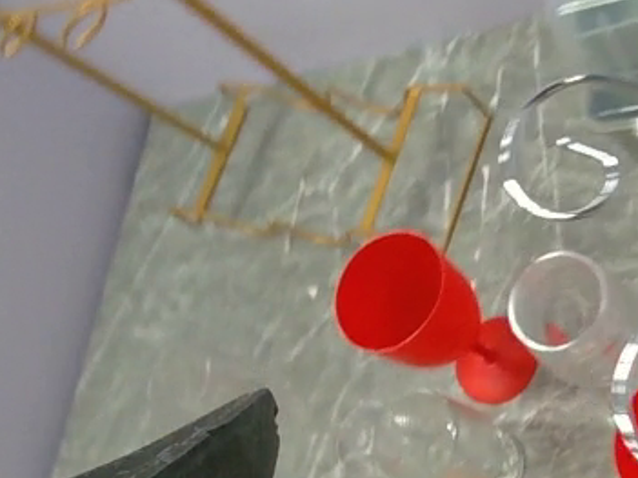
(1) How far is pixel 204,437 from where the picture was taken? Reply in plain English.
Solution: Seen from the camera, pixel 204,437 lies at a depth of 12.2 centimeters.
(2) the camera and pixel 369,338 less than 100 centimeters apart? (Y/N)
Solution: Y
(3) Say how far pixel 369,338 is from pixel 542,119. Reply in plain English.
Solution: The distance separating pixel 369,338 and pixel 542,119 is roughly 29.5 centimeters.
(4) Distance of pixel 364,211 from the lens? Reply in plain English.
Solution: Looking through the camera, pixel 364,211 is about 79.3 centimeters away.
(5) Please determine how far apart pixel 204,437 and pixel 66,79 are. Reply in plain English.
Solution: Between pixel 204,437 and pixel 66,79, the distance is 98.5 centimeters.
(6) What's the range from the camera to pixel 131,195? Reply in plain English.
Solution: The distance between the lens and pixel 131,195 is 105.2 centimeters.
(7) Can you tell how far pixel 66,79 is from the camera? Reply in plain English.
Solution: Pixel 66,79 lies at roughly 104.4 centimeters from the camera.
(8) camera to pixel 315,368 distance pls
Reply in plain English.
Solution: Seen from the camera, pixel 315,368 lies at a depth of 75.1 centimeters.
